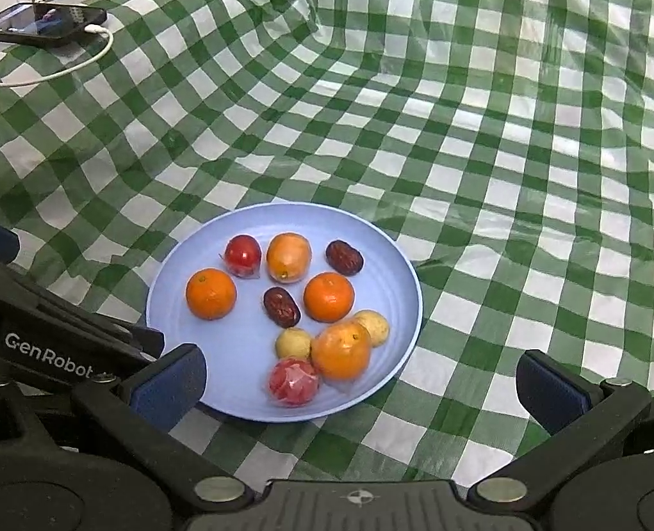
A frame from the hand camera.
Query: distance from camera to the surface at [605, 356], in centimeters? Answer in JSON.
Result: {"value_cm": 31.9}
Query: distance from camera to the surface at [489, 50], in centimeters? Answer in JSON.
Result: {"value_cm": 55.9}
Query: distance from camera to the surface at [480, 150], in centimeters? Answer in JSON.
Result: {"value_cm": 50.1}
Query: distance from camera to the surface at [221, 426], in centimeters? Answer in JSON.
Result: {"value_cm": 29.8}
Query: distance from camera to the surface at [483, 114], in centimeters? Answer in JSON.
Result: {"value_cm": 54.7}
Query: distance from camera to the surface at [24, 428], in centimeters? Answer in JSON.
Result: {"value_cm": 6.7}
